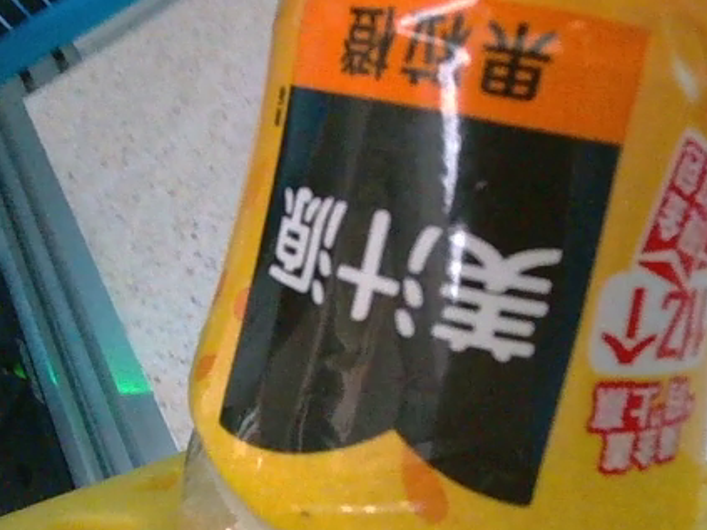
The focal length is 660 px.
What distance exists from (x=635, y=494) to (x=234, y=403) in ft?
0.130

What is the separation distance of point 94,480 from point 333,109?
1.091 feet

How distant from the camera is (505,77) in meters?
0.053

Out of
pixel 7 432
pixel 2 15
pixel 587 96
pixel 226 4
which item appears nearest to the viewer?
pixel 587 96

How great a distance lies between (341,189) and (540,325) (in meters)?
0.021

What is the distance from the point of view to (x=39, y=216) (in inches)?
17.50

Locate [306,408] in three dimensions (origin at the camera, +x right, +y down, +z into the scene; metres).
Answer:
(-0.004, 0.013, 0.061)

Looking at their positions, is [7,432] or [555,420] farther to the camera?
[7,432]

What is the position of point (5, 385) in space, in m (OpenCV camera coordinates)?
(-0.180, 0.062, 0.358)

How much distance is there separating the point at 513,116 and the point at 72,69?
1.656 ft

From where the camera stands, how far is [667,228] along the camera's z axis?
0.056 m

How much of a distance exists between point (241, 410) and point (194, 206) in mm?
345

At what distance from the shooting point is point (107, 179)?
1.405ft

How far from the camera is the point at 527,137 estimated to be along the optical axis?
0.175 feet

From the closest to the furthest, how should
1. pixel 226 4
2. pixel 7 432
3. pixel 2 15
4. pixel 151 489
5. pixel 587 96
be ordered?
pixel 587 96 < pixel 151 489 < pixel 7 432 < pixel 226 4 < pixel 2 15

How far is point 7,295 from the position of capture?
410 millimetres

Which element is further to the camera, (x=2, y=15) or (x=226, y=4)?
(x=2, y=15)

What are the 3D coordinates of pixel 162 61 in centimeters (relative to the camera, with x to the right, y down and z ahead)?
(-13.3, -14.3, 46.6)

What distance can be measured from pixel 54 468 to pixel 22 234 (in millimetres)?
169

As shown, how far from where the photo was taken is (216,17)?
47.0cm

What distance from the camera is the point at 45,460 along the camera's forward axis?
13.75 inches

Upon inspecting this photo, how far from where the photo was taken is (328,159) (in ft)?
0.199

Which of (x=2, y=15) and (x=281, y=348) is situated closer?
(x=281, y=348)
